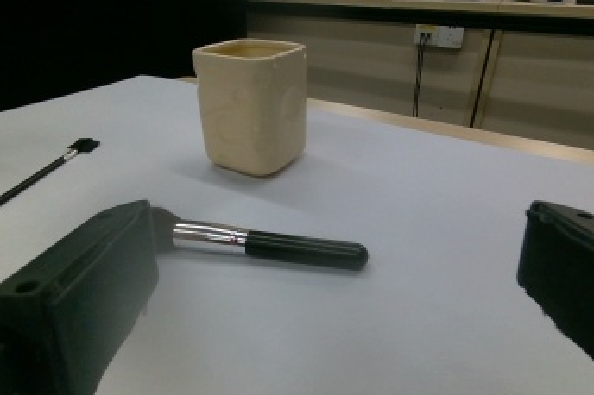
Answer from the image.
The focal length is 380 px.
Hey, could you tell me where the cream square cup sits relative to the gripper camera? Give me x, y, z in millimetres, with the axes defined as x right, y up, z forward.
[-42, 70, 310]
